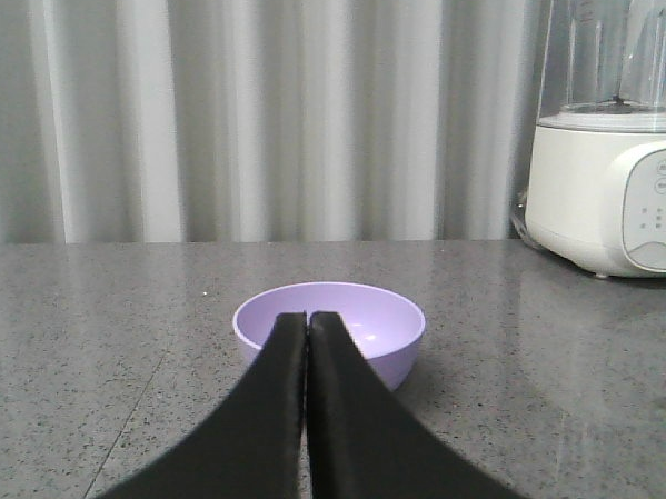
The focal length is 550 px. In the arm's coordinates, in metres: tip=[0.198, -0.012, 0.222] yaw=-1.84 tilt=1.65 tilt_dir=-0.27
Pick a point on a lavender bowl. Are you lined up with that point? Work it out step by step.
Lavender bowl: at (385, 323)
Going straight down, the gripper lands: below the picture
Error right in the picture ≈ 0.058 m
Error up in the picture ≈ 0.273 m
Picture right, in the arm's axes = (cos(yaw), sin(yaw)) = (cos(-1.84), sin(-1.84)) = (-0.266, -0.964)
Picture up, in the arm's axes = (-sin(yaw), cos(yaw)) = (0.964, -0.266)
Move = error right · picture right + error up · picture up = 0.058 · (-0.266, -0.964) + 0.273 · (0.964, -0.266) = (0.248, -0.129) m
Goal = tip + move = (0.198, -0.012) + (0.248, -0.129) = (0.446, -0.141) m
Distance to move = √(0.248² + (-0.129)²) = 0.280 m
Lined up (within 0.02 m)? 0.280 ≥ 0.02, so no
